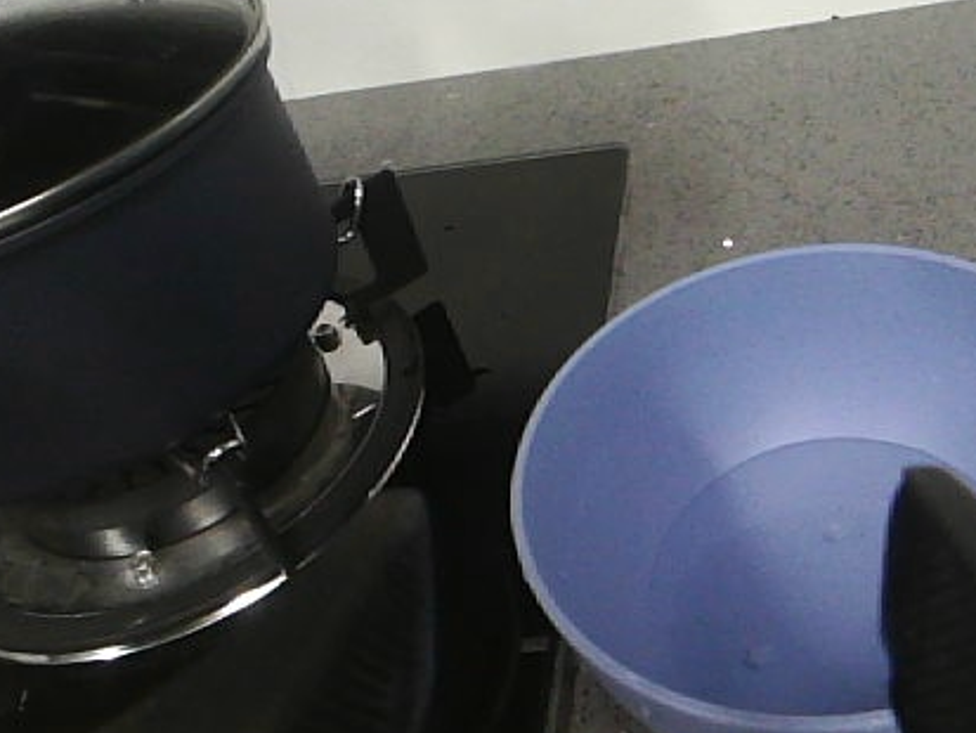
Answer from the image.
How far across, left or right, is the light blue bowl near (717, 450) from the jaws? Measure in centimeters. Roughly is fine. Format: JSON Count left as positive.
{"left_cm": -2}
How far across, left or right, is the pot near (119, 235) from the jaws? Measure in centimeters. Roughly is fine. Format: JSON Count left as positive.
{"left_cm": 13}
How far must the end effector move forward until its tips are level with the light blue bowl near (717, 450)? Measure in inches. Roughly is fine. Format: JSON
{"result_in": 8}
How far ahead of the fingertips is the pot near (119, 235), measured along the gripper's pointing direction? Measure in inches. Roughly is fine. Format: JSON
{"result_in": 7}
